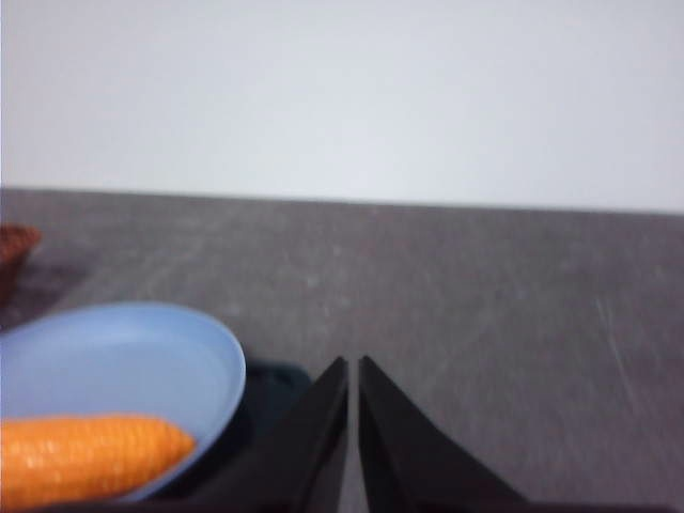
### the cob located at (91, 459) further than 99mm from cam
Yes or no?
yes

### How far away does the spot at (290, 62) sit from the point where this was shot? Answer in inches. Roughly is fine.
roughly 26in

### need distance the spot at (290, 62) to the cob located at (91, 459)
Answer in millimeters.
roughly 551mm

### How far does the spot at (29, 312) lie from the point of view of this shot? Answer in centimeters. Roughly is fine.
roughly 43cm

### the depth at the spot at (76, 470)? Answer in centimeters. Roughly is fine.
roughly 23cm

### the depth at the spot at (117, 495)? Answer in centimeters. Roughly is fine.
roughly 24cm

